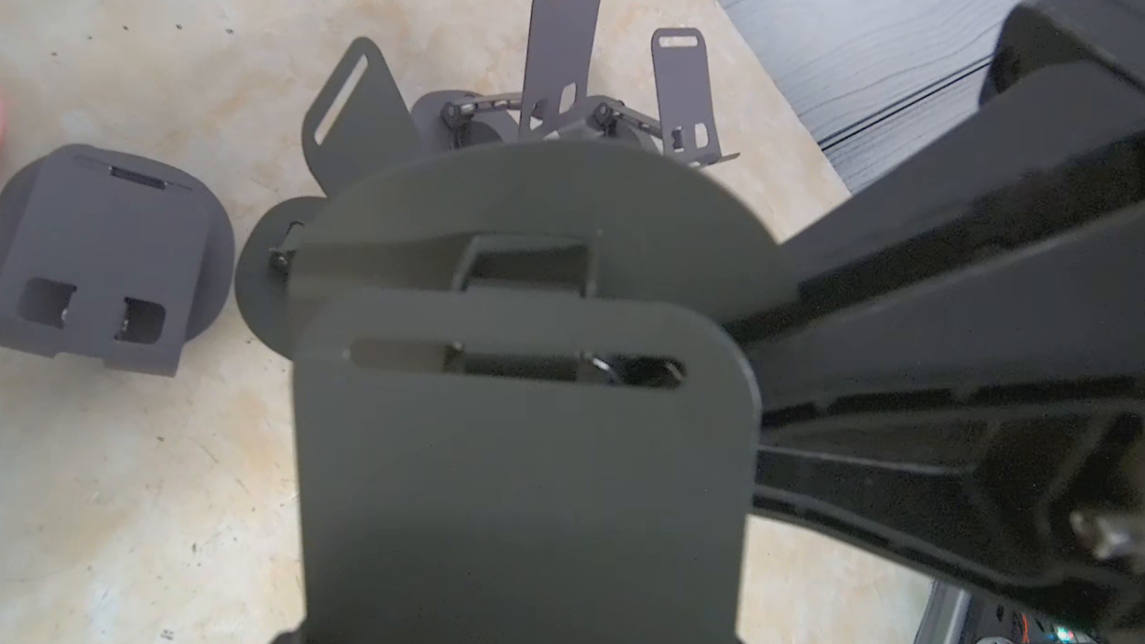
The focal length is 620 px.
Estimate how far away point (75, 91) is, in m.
0.262
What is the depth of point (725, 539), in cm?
7.1
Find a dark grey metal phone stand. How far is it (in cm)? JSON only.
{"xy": [110, 230], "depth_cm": 22.9}
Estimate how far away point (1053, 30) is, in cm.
9.0
